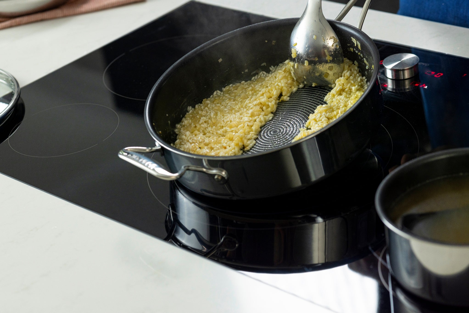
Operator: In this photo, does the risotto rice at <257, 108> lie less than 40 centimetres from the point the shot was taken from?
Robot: no
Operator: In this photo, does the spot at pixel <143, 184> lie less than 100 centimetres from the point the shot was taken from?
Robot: yes
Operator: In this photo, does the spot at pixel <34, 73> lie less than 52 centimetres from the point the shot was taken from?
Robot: no
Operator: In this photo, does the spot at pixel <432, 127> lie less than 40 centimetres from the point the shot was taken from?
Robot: no
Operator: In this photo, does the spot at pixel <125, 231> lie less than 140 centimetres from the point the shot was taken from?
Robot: yes
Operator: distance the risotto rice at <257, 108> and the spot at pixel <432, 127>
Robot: 20.3 centimetres
